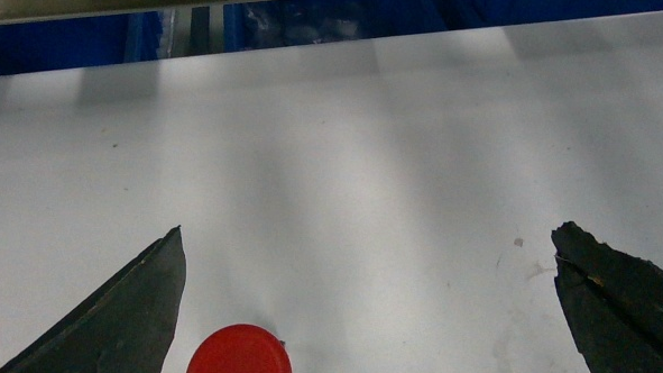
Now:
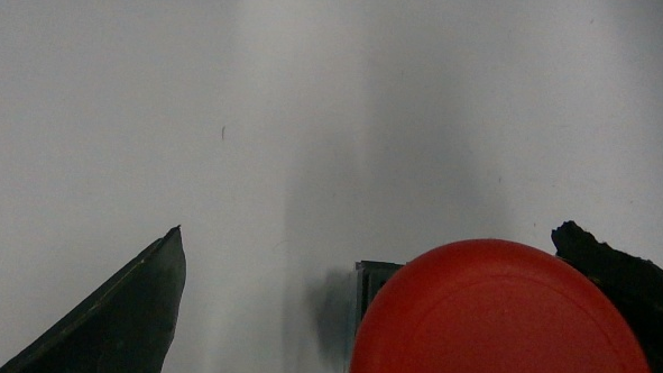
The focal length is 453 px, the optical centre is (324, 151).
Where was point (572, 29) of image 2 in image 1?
[347, 187]
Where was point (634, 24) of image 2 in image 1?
[383, 178]
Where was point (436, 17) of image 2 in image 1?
[269, 194]
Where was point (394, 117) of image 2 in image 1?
[246, 259]
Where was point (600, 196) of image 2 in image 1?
[365, 284]
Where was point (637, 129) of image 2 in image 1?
[385, 241]
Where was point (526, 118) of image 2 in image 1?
[322, 246]
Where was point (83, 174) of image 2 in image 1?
hidden
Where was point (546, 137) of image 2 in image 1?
[334, 255]
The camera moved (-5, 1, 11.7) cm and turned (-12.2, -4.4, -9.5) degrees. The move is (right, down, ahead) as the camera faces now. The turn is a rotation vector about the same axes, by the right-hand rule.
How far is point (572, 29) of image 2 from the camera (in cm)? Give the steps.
Match in image 1: (347, 187)
Lens distortion: small
Corrected for the turn = (347, 187) rotated by (12.2, 4.4, 9.5) degrees = (384, 97)
Parallax in x = 384 - 572 = -188 px
Pixels from centre = 384 - 324 = 60 px
Depth = (focal length * move right - pixels from centre * move ahead) / parallax = (453 * (-5) - 60 * 11.7) / (-188) = (-2265 - 702) / (-188) = -2967 / (-188) = 15.8 cm
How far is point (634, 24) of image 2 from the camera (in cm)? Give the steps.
Match in image 1: (383, 178)
Lens distortion: small
Corrected for the turn = (383, 178) rotated by (12.2, 4.4, 9.5) degrees = (422, 94)
Parallax in x = 422 - 634 = -212 px
Pixels from centre = 422 - 324 = 98 px
Depth = (focal length * move right - pixels from centre * move ahead) / parallax = (453 * (-5) - 98 * 11.7) / (-212) = (-2265 - 1146.6) / (-212) = -3411.6 / (-212) = 16.1 cm
